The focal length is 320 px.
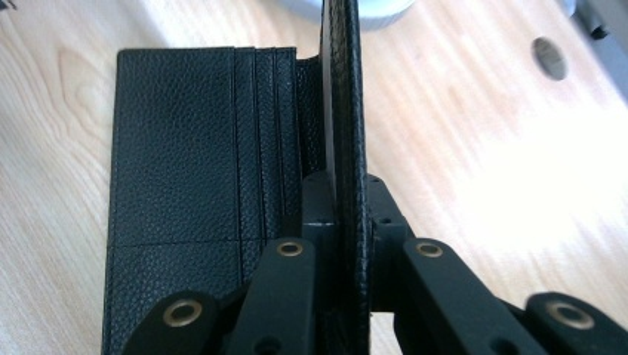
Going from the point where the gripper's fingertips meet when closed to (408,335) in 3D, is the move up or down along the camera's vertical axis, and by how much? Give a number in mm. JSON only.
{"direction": "down", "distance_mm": 28}

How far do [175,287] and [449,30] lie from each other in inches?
11.20

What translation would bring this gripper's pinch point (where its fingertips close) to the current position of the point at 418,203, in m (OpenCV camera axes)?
(0.061, 0.011, 0.102)

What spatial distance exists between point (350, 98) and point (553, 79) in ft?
1.132

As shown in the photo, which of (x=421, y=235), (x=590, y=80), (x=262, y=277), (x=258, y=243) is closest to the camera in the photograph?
(x=262, y=277)

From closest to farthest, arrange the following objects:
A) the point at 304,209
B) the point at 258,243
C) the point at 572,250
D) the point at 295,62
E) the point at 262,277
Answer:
the point at 262,277 < the point at 304,209 < the point at 258,243 < the point at 295,62 < the point at 572,250

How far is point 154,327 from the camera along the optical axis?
0.175 ft

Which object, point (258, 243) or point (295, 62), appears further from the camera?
point (295, 62)

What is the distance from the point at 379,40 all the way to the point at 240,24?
0.341 feet

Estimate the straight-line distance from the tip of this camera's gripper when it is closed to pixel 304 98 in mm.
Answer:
70

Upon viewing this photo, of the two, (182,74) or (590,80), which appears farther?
(590,80)

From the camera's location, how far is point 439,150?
0.234 m

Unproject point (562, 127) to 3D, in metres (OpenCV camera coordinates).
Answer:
(0.235, -0.046, 0.301)

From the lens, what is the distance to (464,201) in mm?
230

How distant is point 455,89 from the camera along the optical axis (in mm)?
258

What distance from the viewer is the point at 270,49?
16.4 centimetres

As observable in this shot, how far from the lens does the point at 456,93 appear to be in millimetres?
257

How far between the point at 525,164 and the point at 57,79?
0.322m

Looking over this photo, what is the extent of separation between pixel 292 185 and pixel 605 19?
1361 mm

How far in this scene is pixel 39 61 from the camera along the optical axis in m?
0.152

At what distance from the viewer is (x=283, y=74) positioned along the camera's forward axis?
0.536ft

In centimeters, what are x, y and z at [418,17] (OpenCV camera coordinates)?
(8.7, -13.3, 26.5)

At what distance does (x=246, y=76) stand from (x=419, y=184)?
133 millimetres

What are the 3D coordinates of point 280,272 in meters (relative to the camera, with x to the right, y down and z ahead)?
(-0.007, 0.019, 0.064)

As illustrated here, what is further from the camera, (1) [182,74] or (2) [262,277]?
(1) [182,74]

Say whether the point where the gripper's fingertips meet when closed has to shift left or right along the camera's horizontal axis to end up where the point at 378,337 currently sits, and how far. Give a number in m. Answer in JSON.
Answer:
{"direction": "right", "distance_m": 0.028}

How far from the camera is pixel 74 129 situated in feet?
0.491
